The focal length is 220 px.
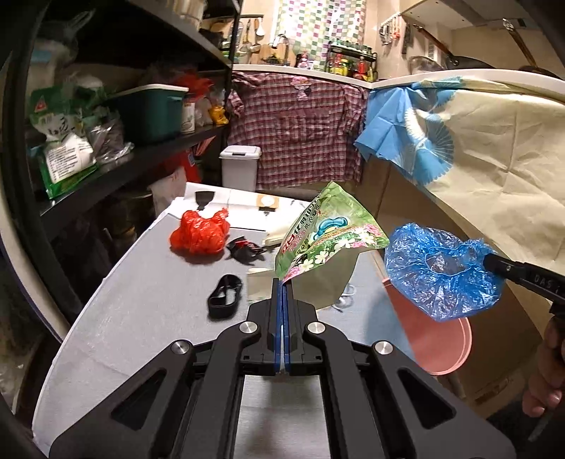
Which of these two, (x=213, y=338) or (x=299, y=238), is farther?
(x=213, y=338)

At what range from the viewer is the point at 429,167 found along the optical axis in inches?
20.20

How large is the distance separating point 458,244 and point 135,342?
0.411 meters

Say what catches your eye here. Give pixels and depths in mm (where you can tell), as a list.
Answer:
- plaid shirt [300,130]: 1139 mm
- red plastic bag [199,234]: 332 mm
- black band [224,300]
- dark wrapper [244,245]: 372 mm
- pink bucket [434,342]: 369 mm
- grey table [148,300]: 257 mm

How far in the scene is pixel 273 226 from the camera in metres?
0.482

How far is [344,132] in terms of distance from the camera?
1119 mm

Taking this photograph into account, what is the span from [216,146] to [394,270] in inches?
45.27

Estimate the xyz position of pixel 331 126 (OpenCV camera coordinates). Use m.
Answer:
(0.275, -0.590, 1.119)

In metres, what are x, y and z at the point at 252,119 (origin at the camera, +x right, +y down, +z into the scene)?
(-0.168, -0.617, 1.100)

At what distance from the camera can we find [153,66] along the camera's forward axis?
0.526 metres

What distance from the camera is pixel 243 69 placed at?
94.3 cm

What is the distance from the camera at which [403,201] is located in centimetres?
77.3

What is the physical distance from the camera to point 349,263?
11.8 centimetres

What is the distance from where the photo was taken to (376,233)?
114 mm

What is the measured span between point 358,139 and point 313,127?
31.4 cm

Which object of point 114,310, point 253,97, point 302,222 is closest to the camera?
point 302,222

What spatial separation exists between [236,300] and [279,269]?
168 mm

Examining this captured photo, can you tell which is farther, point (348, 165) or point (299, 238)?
point (348, 165)
